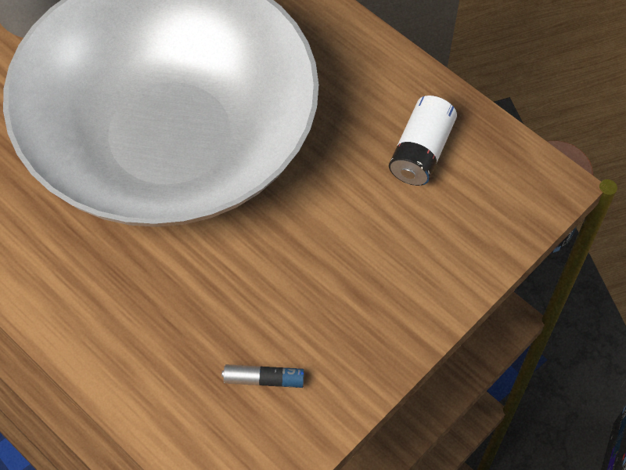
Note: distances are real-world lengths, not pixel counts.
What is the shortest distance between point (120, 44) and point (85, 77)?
0.103 ft

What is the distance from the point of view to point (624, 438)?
1148 millimetres

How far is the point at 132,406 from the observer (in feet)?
2.109

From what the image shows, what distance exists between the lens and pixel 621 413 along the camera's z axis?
122.8cm

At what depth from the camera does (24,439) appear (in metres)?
1.236

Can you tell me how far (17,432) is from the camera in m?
1.240

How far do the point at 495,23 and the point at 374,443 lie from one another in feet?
6.689

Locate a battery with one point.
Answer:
(263, 376)

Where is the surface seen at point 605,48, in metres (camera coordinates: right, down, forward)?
(0.672, -0.429, 2.700)

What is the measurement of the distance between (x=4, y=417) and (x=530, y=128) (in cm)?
162.7

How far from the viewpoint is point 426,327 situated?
0.667 metres

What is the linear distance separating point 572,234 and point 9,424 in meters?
0.661

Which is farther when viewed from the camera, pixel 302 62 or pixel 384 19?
pixel 384 19

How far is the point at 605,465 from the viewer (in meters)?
1.220

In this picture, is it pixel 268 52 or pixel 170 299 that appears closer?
pixel 170 299

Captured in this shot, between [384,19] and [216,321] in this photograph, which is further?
[384,19]

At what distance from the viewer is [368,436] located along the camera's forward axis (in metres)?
0.642

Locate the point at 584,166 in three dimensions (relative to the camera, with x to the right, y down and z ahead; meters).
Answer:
(0.296, -0.075, 1.279)
